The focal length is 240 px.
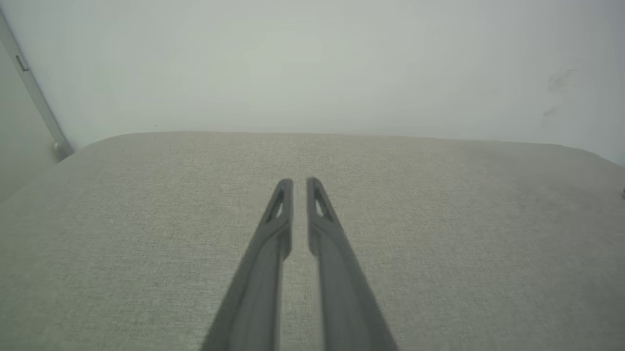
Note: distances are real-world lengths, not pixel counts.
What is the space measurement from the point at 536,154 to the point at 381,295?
45.7cm

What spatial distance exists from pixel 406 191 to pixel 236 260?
0.738ft

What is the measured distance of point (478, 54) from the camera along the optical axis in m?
0.587

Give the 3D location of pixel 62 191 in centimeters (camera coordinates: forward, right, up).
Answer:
(30.2, -32.9, -3.4)

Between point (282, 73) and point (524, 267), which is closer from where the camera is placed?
point (524, 267)

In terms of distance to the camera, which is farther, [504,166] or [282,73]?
[282,73]

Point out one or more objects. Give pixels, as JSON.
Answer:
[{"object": "grey vertical strip", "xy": [34, 92]}]

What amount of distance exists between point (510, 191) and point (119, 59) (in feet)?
2.736

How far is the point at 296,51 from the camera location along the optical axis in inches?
22.37

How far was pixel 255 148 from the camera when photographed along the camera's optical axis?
41.5 cm

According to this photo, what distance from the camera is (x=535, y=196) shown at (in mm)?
324

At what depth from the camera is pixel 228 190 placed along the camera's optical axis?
30.5 cm

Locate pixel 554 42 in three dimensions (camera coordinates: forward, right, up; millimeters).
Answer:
(576, 619, 316)

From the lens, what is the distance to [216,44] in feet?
1.815

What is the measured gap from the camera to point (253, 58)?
572mm

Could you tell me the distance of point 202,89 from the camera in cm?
60.8

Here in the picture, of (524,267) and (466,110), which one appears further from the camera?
(466,110)

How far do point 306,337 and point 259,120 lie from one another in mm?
560
